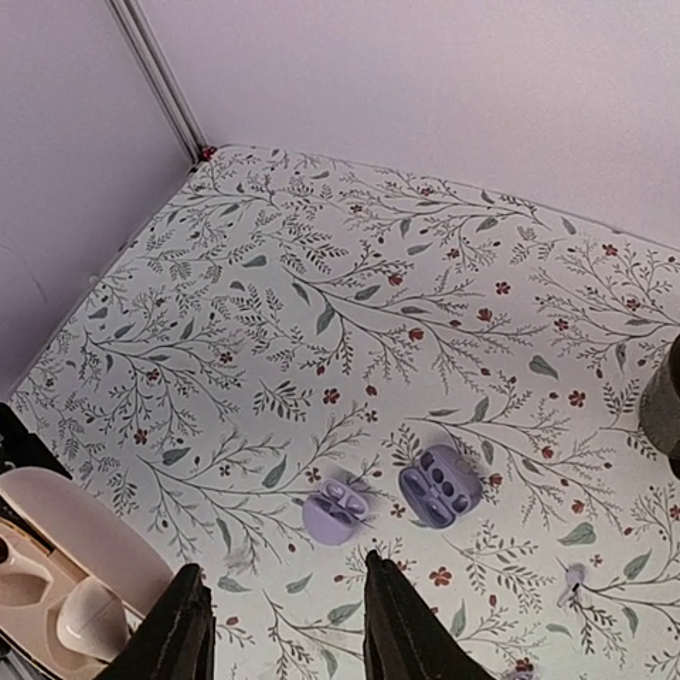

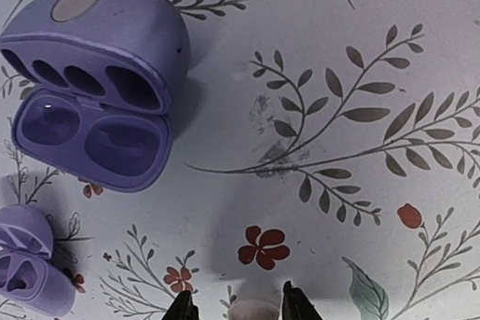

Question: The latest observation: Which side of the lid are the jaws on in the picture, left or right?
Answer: right

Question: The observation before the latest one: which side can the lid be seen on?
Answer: left

